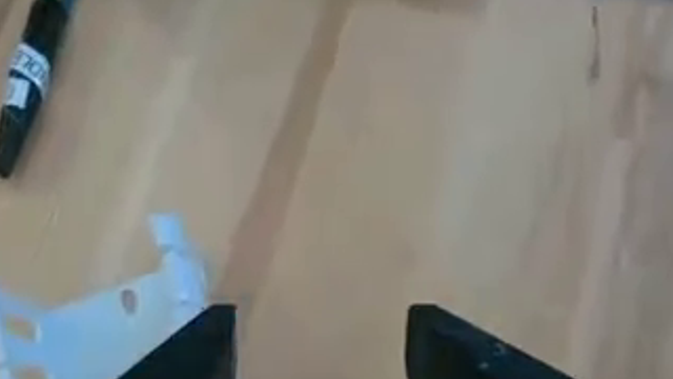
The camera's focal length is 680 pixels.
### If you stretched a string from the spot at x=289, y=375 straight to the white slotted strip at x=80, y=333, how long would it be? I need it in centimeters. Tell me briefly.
It comes to 6.3 centimetres.

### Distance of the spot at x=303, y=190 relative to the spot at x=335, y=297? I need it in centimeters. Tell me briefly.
Somewhere around 3.6 centimetres.

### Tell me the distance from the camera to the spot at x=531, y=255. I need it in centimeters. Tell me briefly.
The spot at x=531, y=255 sits about 21.0 centimetres away.

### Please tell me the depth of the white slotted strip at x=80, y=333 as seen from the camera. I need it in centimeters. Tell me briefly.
Around 19.4 centimetres.

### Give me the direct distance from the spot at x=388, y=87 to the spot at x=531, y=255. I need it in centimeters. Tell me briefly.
About 7.0 centimetres, straight-line.

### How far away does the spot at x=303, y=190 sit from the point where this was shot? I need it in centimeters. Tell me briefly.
I'd estimate 21.5 centimetres.

